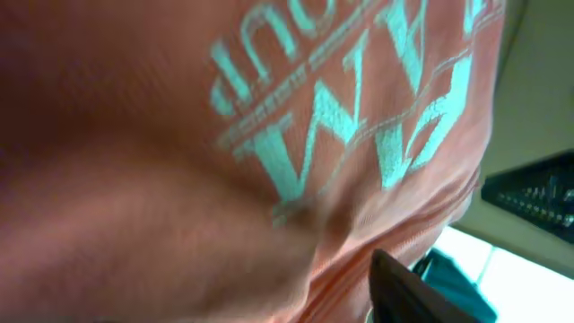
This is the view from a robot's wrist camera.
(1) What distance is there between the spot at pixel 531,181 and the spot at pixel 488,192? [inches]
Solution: Roughly 1.4 in.
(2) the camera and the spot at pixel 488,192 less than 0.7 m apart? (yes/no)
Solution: Yes
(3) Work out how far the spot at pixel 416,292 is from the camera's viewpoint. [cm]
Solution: Depth: 6.6 cm.
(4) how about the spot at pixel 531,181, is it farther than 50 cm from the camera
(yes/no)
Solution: No
